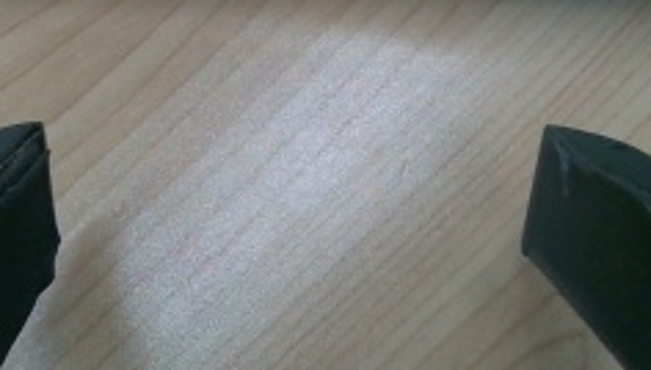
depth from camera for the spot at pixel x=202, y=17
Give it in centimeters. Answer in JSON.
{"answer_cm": 13.1}
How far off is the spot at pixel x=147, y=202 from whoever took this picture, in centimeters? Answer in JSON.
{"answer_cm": 11.4}
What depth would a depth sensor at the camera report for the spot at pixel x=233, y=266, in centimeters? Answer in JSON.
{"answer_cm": 11.1}
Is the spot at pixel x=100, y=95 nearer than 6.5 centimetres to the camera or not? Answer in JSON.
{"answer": false}
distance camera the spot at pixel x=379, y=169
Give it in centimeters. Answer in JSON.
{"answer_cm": 12.1}
